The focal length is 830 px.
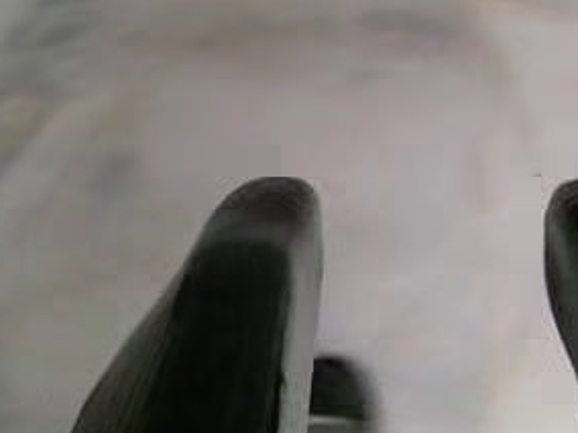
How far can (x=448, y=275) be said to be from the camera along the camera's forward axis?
68.0 cm

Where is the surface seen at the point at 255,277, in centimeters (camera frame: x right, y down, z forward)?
(-0.3, 0.5, 6.9)

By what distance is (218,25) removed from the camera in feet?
2.516

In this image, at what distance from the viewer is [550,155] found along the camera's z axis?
68.5cm

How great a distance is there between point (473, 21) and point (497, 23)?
0.022 meters

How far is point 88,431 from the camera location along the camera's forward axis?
0.062 m

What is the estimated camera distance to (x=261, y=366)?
63mm

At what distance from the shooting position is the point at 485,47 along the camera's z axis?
0.712 metres

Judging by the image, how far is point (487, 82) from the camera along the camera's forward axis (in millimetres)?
705

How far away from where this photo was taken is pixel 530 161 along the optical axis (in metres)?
0.686

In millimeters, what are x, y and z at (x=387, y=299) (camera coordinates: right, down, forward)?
(79, 68, 680)

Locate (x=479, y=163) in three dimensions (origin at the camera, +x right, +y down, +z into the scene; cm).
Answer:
(16.0, -4.5, 69.4)

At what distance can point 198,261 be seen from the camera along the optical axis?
0.235 ft
